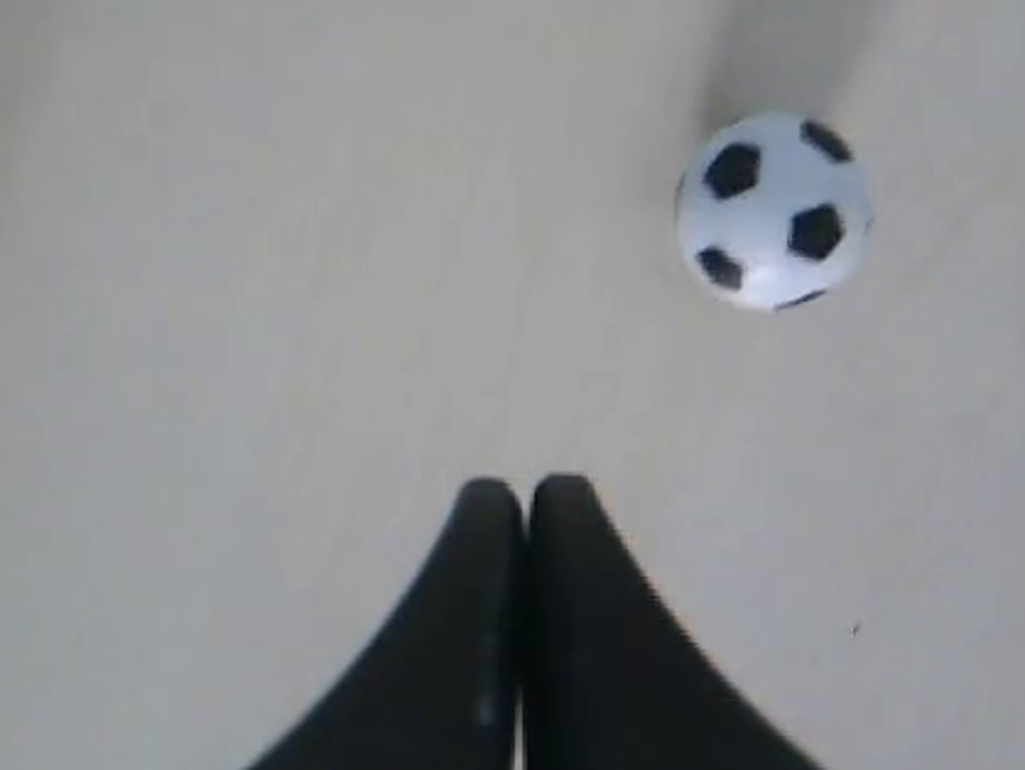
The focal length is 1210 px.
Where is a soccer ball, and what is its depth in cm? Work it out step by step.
Location: (773, 197)
Endpoints: (684, 256), (859, 168)
Size in pixels = sqrt((859 - 684)^2 + (256 - 168)^2) = 196 px
Physical size ≈ 3.4 cm
Depth = focal length * physical size / size in pixels = 1210 * 3.4 / 196 = 21.0 cm
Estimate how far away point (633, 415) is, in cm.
24.9
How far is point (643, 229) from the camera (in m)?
0.241
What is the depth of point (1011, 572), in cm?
27.9
